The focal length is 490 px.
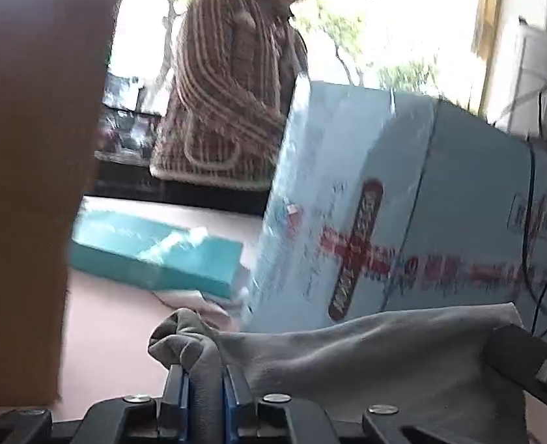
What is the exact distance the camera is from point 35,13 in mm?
234

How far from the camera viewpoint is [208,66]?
104.8 cm

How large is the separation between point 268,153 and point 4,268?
2.867ft

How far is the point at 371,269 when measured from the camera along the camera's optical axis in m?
0.38

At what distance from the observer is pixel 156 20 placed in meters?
3.06

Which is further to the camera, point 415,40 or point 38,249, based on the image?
point 415,40

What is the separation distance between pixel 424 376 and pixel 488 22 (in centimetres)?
320.3

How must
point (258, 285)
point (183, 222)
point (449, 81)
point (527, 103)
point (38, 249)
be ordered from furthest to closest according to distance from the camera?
1. point (449, 81)
2. point (527, 103)
3. point (183, 222)
4. point (258, 285)
5. point (38, 249)

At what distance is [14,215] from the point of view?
0.26 m

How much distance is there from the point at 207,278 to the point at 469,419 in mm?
436

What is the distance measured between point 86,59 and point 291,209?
0.25 meters

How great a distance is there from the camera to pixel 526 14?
2517 mm

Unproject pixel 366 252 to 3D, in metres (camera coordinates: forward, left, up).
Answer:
(0.380, -0.074, -0.023)

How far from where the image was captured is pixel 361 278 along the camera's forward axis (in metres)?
0.38

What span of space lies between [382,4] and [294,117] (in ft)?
12.68

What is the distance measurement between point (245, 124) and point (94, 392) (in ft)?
2.68

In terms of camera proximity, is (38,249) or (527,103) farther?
(527,103)

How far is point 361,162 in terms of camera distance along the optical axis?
38.6 cm

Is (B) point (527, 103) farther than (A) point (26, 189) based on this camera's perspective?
Yes

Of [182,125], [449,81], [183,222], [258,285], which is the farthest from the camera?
[449,81]

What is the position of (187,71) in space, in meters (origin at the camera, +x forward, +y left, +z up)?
(1.051, 0.183, 0.340)

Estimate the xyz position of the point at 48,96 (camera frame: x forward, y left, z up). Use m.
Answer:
(0.251, 0.125, 0.074)

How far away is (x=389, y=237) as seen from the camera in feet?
1.22
